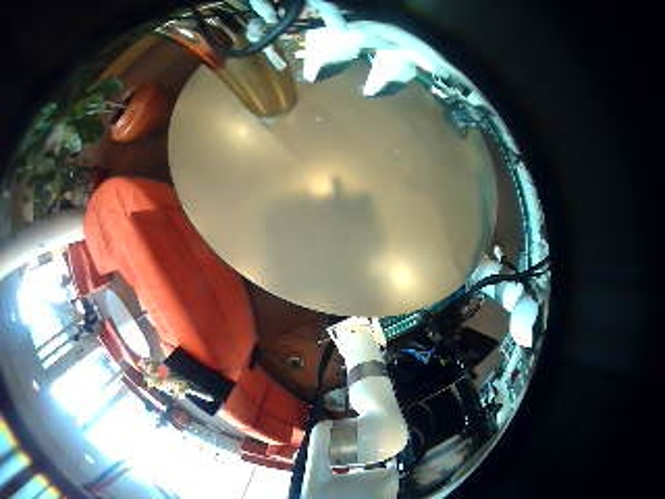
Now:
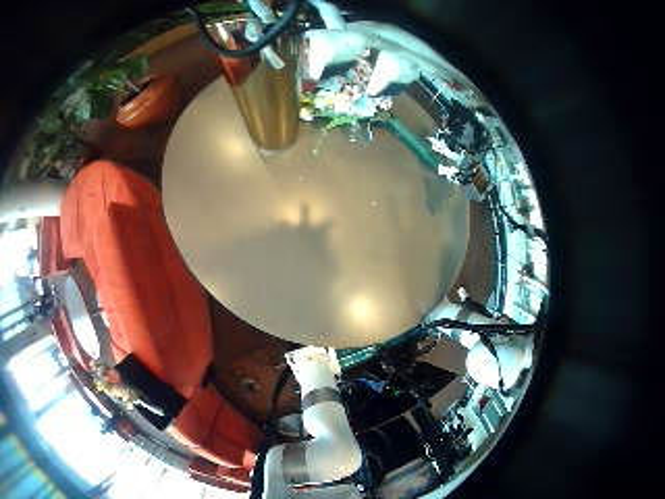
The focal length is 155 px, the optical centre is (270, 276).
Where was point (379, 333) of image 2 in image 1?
[425, 297]
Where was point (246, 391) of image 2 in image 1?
[292, 369]
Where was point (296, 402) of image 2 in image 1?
[341, 376]
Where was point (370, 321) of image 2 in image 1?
[414, 285]
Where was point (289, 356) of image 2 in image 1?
[332, 330]
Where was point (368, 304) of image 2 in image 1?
[409, 267]
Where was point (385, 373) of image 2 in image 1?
[431, 341]
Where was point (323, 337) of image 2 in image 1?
[367, 306]
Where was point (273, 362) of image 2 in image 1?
[316, 337]
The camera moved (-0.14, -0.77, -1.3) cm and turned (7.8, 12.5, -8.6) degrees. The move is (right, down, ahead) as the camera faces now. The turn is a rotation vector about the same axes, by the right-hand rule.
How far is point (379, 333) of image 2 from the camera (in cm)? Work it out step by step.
In image 1: (425, 297)
Lens distortion: too large to triangulate
Depth by eye: about 31.2 cm
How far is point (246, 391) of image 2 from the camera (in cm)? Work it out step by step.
In image 1: (292, 369)
Lens distortion: too large to triangulate
Depth by eye: about 128.2 cm
